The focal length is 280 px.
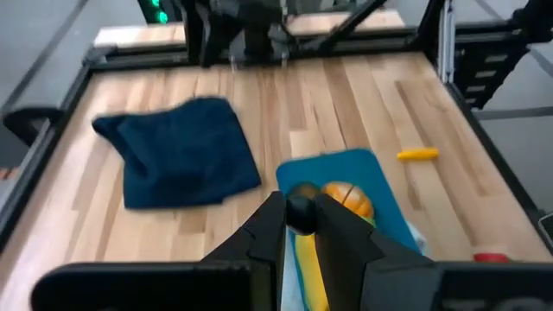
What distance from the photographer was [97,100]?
55.6 cm

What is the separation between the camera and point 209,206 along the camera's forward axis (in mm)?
411

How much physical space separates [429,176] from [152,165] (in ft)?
1.381

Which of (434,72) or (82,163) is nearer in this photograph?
(82,163)

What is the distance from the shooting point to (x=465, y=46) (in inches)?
24.20

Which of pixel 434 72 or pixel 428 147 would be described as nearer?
pixel 428 147

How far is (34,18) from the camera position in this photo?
2.430 m

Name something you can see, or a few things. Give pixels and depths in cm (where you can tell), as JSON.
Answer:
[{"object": "small dark berry", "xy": [301, 211], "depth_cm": 10.2}, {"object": "orange wedge", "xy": [347, 199]}]

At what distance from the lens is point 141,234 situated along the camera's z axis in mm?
389

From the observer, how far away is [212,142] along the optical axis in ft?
1.550

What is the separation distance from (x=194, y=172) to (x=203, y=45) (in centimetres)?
18.6

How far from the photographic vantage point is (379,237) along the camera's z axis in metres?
0.070

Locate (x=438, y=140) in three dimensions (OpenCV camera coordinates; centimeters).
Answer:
(27.2, -3.0, 47.2)

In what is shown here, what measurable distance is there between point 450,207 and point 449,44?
35.2 centimetres

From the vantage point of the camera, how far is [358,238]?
0.227ft

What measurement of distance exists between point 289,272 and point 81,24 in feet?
9.640

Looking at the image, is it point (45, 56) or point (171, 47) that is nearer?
point (171, 47)

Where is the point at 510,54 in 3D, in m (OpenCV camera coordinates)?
(0.528, -0.235, 0.630)
